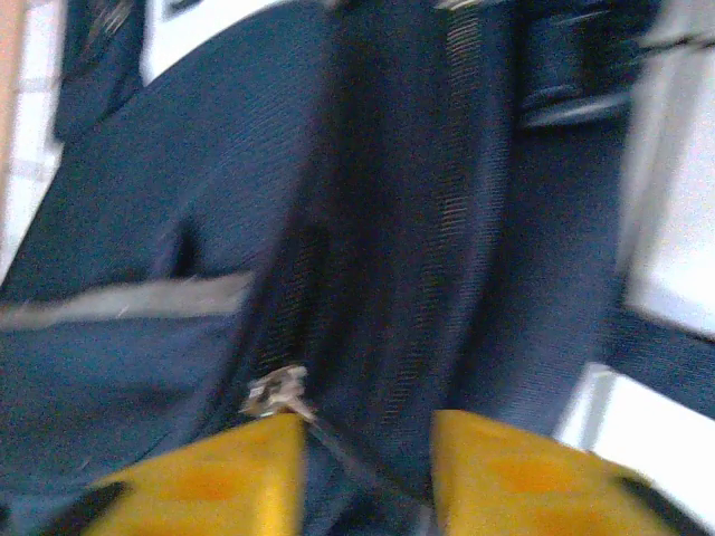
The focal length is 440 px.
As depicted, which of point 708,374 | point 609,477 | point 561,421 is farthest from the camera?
point 561,421

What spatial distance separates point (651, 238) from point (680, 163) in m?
0.027

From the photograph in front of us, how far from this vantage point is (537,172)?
166mm

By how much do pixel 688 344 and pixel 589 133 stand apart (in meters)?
0.083

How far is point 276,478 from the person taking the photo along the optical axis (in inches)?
3.03

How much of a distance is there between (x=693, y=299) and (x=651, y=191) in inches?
1.60

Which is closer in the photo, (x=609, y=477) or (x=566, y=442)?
(x=609, y=477)

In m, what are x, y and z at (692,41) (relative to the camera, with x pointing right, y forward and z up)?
(0.117, 0.153, 0.081)

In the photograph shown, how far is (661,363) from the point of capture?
0.155 meters

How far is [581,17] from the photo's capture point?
163 millimetres

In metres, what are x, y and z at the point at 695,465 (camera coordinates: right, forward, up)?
(0.116, 0.150, -0.066)

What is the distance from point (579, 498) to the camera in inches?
2.29

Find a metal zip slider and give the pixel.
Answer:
[277,391]

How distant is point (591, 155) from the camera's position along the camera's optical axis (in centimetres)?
16.4

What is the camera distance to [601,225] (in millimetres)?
162

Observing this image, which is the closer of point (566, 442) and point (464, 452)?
point (464, 452)

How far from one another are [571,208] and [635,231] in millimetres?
24

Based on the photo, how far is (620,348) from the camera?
0.534ft
